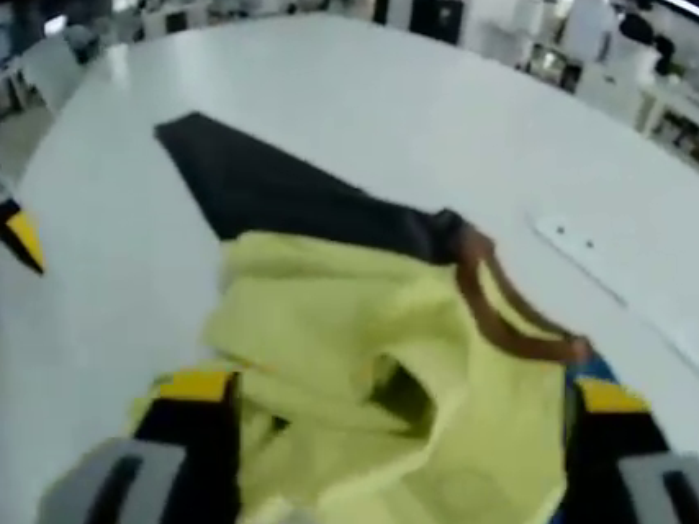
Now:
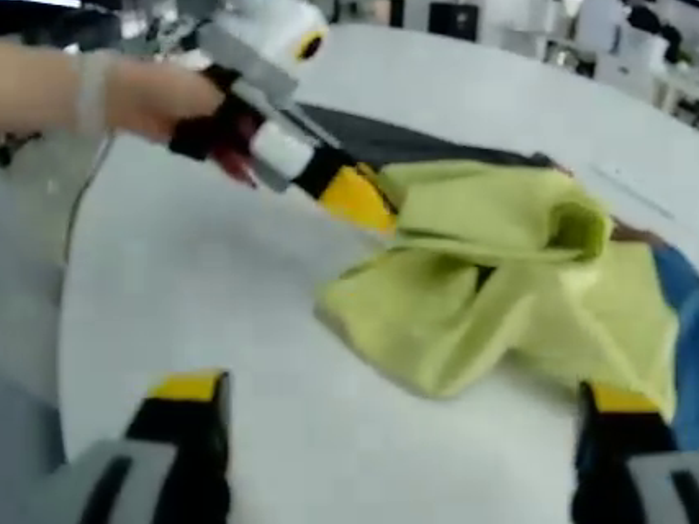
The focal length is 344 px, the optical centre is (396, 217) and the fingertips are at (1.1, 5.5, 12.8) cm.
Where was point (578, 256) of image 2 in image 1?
[404, 431]
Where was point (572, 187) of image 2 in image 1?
[426, 312]
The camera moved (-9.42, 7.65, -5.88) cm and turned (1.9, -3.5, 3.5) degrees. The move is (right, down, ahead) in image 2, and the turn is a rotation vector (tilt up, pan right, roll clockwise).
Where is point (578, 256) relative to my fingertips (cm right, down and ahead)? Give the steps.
Same point in image 1: (404, 431)
Lens distortion: too large to triangulate
Depth by eye ≈ 18.7 cm
Right of the camera ≈ 11.0 cm
Down from the camera ≈ 2.3 cm
From the fingertips = (right, down, depth) - fingertips = (11.0, 2.3, 18.7) - (1.1, 5.5, 12.8) = (9.9, -3.2, 5.9) cm
Between the fingers? no
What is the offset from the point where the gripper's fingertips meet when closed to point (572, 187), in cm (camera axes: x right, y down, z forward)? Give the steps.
Same point in image 1: (426, 312)
Lens distortion: significant, but it mostly cancels in the depth
Corrected for the turn = (426, 312) rotated by (-1.9, 3.5, -3.5) degrees = (454, 322)
Parallax in y = 322 - 187 = 135 px
Pixels from centre = 322 - 217 = 105 px
Depth = (focal length × move down - pixels from centre × move ahead) / parallax = (344 × 7.65 - 105 × (-5.88)) / 135 = (2631.6 - (-617.4)) / 135 = 3249 / 135 = 24.1 cm
Right of the camera ≈ 13.6 cm
Down from the camera ≈ -2.3 cm
From the fingertips = (right, down, depth) - fingertips = (13.6, -2.3, 24.1) - (1.1, 5.5, 12.8) = (12.5, -7.8, 11.3) cm
Between the fingers? no
